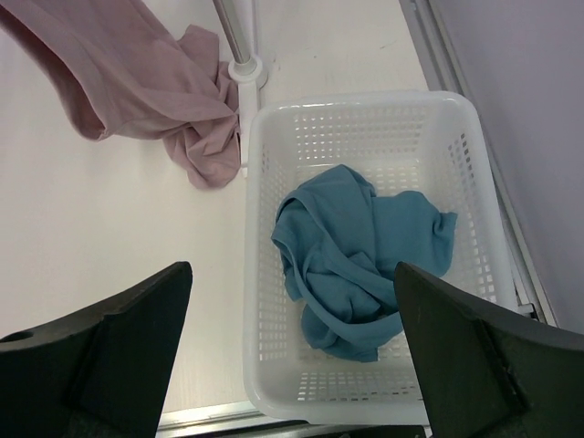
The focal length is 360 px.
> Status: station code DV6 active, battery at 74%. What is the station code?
The station code is DV6.
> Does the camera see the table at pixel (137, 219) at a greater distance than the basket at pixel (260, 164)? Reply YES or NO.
YES
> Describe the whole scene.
A white plastic basket with slotted sides holds a crumpled teal cloth. To its upper left, a dusty pink cloth lies on a white surface beside a metal pole with a white fitting at its base. Two black gripper fingers reach in from the lower corners, and a plain grey area fills the right side.
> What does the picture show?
A white plastic basket with a teal cloth inside sits on a white surface, with a dusty pink cloth nearby and two dark gripper fingers in front.
